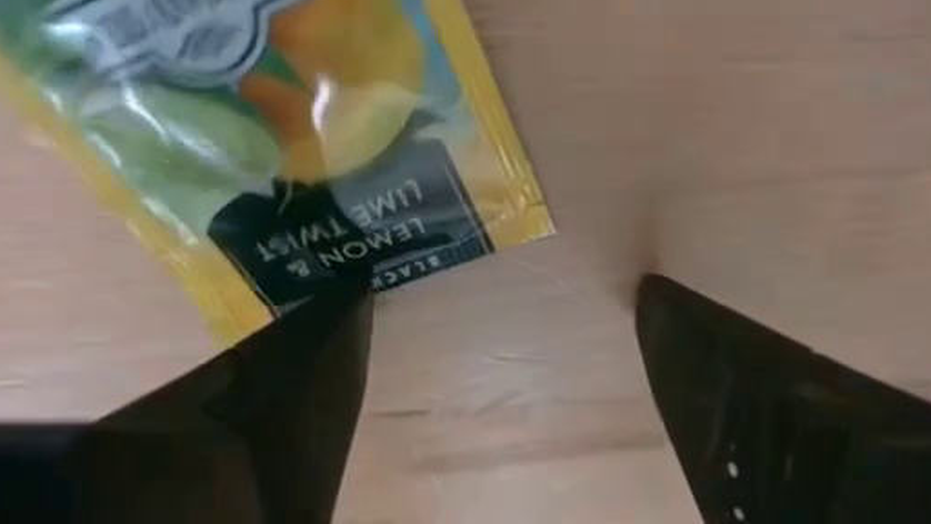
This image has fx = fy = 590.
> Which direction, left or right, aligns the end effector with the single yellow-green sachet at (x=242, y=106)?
Left.
